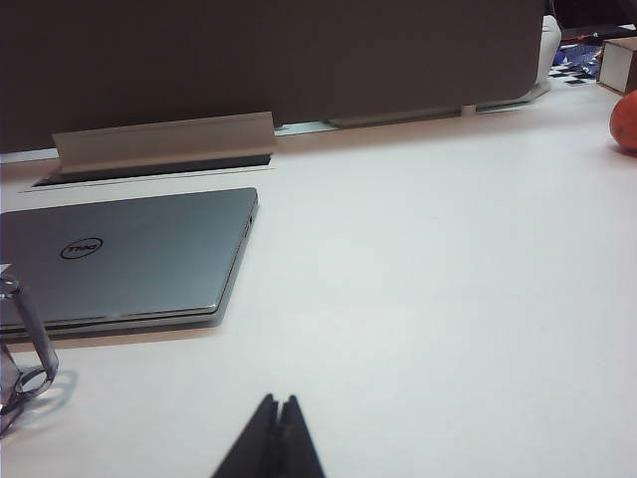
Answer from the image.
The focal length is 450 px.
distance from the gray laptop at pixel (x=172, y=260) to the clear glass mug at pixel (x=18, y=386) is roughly 6 inches
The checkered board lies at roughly 35 inches from the camera.
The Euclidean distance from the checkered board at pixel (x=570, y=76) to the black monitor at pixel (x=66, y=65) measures 36 inches.
